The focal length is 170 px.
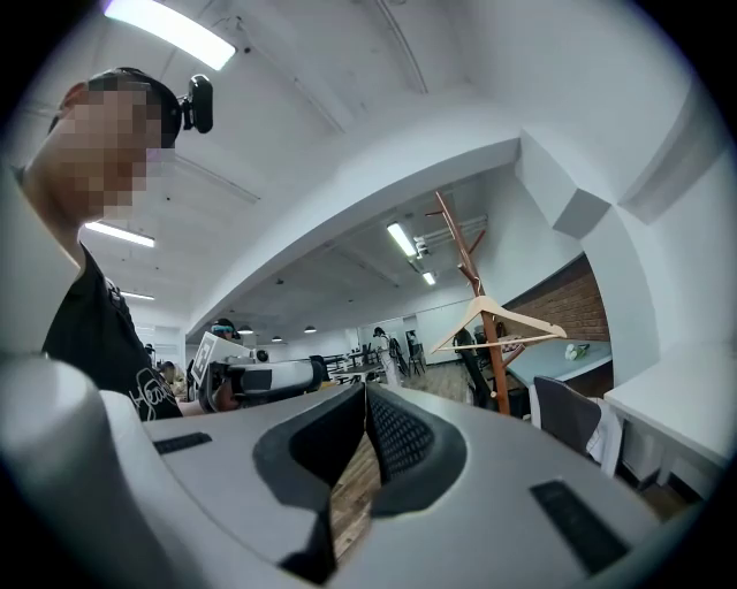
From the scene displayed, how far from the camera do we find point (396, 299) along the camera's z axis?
5.27 m

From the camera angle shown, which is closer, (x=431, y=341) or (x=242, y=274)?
(x=242, y=274)

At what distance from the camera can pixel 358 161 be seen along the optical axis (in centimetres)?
119.6

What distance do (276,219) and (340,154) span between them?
923 mm

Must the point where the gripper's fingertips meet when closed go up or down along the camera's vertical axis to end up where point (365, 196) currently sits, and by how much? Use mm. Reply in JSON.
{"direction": "up", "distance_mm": 731}

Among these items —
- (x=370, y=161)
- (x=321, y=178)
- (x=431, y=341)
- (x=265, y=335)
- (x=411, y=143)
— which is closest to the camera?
(x=411, y=143)

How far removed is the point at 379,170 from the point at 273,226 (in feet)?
4.12

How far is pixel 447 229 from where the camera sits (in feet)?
8.60

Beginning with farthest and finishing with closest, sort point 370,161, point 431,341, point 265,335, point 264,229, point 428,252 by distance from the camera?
point 265,335 > point 431,341 > point 428,252 > point 264,229 > point 370,161

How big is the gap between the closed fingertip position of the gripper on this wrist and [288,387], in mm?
84

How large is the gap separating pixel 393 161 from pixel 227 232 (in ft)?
10.32

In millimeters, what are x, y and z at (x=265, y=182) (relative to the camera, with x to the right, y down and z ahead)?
(-1339, -1476, 1846)

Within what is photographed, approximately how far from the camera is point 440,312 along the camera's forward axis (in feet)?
15.99

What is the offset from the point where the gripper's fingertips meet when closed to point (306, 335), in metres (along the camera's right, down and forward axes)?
(-1.992, 1.260, 5.333)

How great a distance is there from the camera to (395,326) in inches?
211.00

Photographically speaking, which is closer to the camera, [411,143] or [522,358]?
[411,143]

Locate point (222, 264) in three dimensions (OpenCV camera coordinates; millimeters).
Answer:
(-2457, -529, 2425)

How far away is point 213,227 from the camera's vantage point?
224.2 cm

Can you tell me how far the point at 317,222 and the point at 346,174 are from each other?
0.46 metres

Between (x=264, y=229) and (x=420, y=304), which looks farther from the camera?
(x=420, y=304)

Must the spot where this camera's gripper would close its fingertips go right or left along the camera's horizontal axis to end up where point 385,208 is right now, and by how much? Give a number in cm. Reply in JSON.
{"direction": "right", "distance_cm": 13.4}

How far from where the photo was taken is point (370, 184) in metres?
1.09

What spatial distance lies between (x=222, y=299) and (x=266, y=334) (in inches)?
150.87

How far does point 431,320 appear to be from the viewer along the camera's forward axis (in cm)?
495.3

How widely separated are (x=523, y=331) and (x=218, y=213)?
17.317 feet

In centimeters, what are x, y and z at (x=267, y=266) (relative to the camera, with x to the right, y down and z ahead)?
(-106.2, -30.6, 168.4)

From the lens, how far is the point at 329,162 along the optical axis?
1.39 metres
